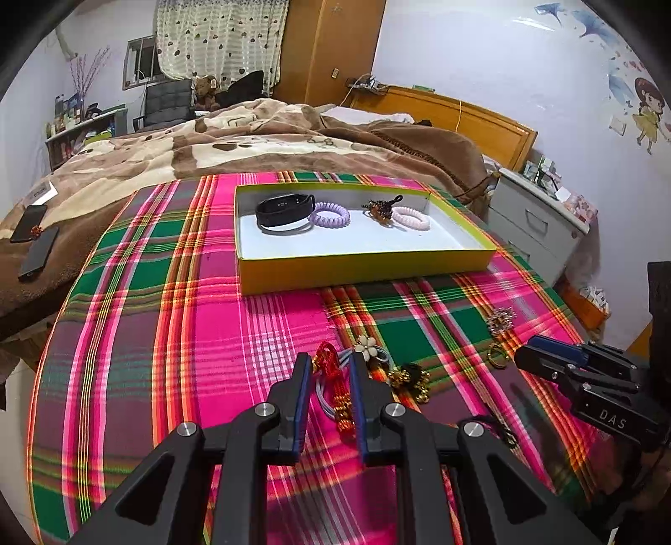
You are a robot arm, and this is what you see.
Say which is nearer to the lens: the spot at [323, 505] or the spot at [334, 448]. The spot at [323, 505]
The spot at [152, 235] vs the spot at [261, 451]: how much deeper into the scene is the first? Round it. Approx. 16 centimeters
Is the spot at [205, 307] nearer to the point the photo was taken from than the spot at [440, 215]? Yes
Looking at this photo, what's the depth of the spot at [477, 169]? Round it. Approx. 76 centimeters
